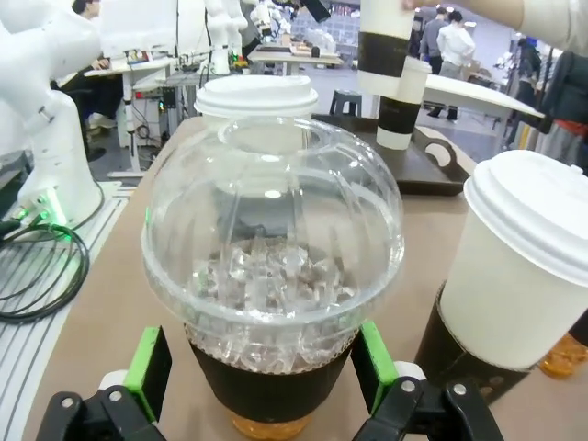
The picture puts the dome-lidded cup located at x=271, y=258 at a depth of 7.7 cm.
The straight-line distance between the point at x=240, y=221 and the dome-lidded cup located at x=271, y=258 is 1.1 cm.
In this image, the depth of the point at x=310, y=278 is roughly 7.9 cm.
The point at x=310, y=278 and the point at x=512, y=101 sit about 231.9 cm from each other.
